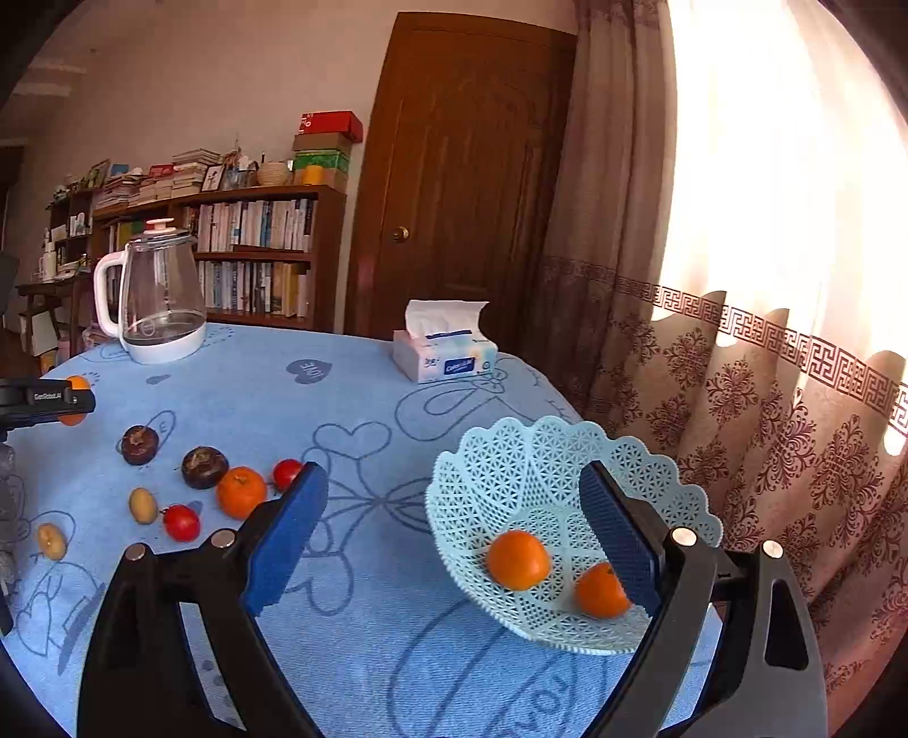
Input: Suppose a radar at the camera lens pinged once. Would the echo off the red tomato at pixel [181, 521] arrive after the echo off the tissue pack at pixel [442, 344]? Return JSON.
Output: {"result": "no"}
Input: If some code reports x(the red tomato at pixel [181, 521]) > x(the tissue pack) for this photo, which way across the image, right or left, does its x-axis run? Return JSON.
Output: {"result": "left"}
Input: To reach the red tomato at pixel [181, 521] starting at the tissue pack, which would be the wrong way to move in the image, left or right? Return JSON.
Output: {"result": "right"}
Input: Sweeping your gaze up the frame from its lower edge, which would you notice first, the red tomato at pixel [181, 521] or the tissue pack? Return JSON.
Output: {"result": "the red tomato"}
